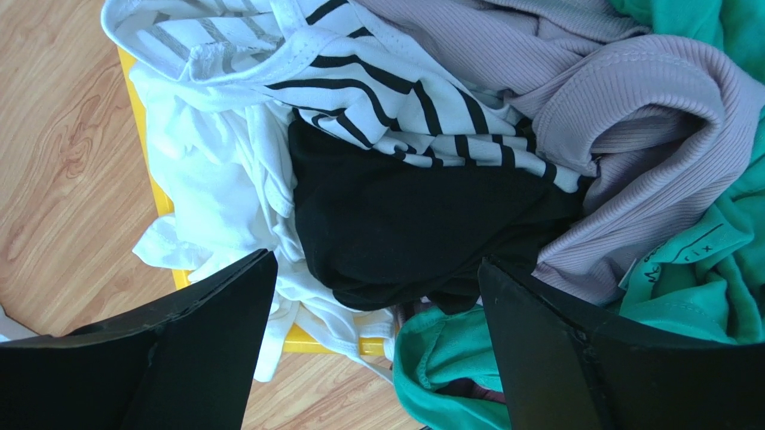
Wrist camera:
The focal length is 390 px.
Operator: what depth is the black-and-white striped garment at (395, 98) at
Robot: 153 mm
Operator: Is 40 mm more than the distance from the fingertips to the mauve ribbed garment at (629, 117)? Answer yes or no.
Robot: no
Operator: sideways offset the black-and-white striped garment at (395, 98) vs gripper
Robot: right: 8 mm
